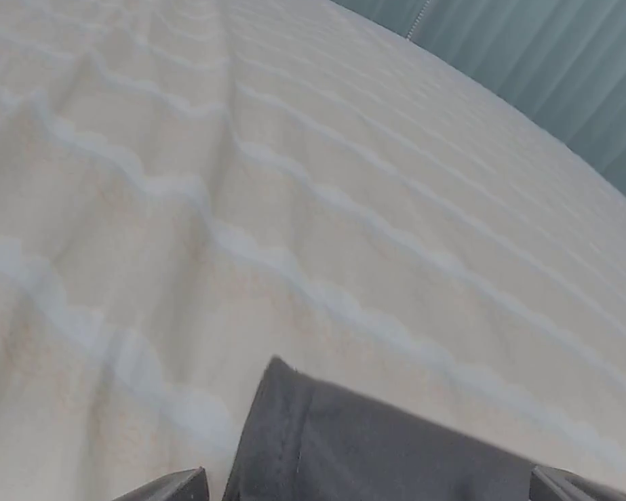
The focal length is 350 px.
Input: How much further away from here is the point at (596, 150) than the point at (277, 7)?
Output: approximately 534 millimetres
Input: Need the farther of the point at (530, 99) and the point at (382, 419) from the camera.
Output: the point at (530, 99)
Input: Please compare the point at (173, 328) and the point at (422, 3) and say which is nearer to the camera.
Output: the point at (173, 328)
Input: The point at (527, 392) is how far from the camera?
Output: approximately 159 millimetres
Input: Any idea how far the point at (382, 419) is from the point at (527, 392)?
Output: approximately 99 millimetres
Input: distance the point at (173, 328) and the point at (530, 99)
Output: approximately 1526 millimetres
